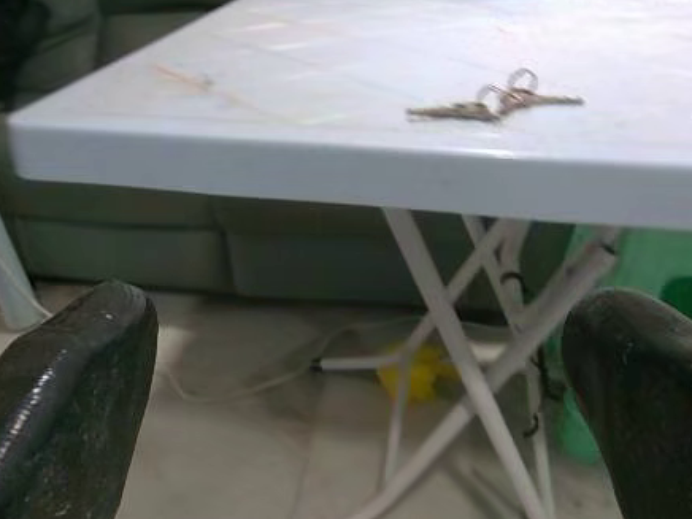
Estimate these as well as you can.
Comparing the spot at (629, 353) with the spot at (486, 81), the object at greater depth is the spot at (486, 81).
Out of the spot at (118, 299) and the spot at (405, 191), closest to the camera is the spot at (118, 299).
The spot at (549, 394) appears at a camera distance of 1.14 m.
